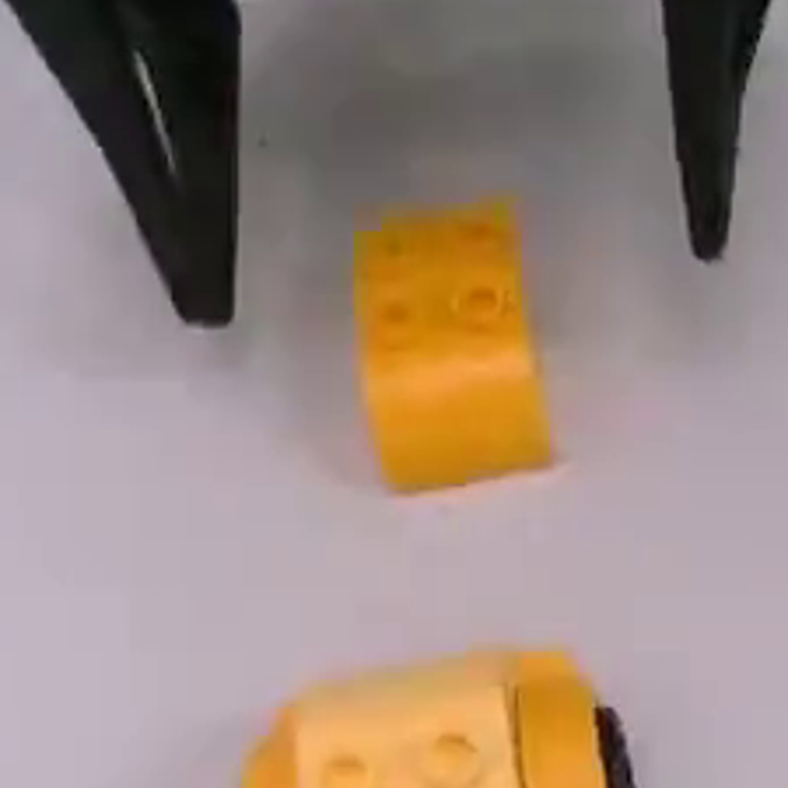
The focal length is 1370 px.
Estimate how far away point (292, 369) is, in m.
0.280
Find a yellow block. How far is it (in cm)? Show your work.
Position in the image: (446, 358)
Edges: (420, 214), (469, 483)
Apparent size = √((469 − 420)² + (483 − 214)²) = 273 px
Physical size ≈ 5.3 cm
Depth = focal length × physical size ÷ apparent size = 1370 × 5.3 ÷ 273 = 26.6 cm
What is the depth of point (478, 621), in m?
0.248
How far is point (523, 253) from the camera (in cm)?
28.6
